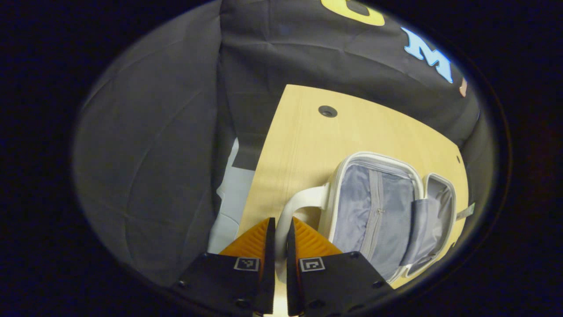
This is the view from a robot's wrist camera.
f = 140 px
Q1. closer to camera: the spot at pixel x=327, y=247 or the spot at pixel x=353, y=259?
A1. spot at pixel x=353, y=259

Q2. Next, the distance between the spot at pixel x=327, y=247 and the spot at pixel x=353, y=259. In mm, please. Digits only.
A2. 27

Q3. distance camera the spot at pixel x=249, y=253
In mm, please. Digits only.
A3. 74

